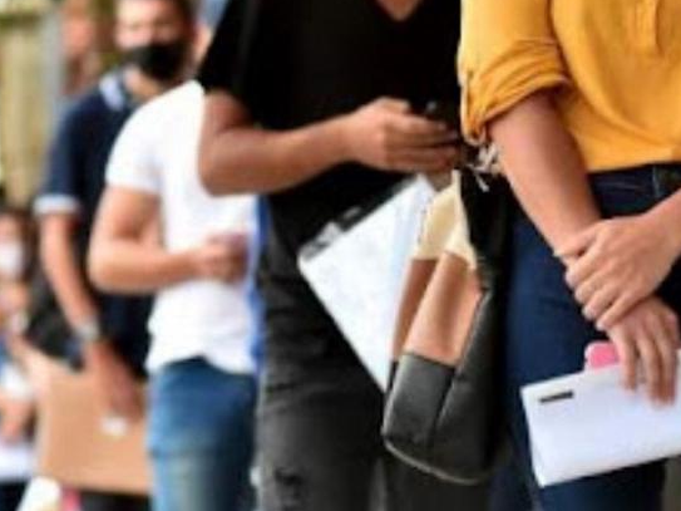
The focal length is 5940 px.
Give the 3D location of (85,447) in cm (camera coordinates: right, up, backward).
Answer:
(-64, -48, -1498)

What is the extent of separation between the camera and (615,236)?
7521mm

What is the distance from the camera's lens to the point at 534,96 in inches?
304

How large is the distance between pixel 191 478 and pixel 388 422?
4547 millimetres

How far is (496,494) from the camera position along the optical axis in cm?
1094

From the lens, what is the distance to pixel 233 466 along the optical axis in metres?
12.7

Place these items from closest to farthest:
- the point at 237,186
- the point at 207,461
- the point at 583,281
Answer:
1. the point at 583,281
2. the point at 237,186
3. the point at 207,461

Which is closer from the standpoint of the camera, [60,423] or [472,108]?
[472,108]

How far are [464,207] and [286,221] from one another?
9.59ft

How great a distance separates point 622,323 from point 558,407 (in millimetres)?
137

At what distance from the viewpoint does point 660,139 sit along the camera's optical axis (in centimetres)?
772

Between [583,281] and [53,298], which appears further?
[53,298]

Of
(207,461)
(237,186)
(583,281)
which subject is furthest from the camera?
(207,461)

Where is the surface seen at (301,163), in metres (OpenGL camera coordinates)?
(-0.07, 0.16, -10.49)

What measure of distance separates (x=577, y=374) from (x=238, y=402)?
5.09 m

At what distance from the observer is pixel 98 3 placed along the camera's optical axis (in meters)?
33.4

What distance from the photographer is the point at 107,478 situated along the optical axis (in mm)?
15017

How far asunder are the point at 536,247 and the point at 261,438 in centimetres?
322

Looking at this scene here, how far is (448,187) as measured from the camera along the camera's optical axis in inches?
351

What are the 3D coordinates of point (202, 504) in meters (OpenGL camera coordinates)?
(-0.29, -0.53, -12.62)

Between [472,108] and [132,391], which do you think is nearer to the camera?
[472,108]

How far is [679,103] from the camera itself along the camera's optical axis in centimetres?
772

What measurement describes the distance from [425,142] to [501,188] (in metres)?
2.38
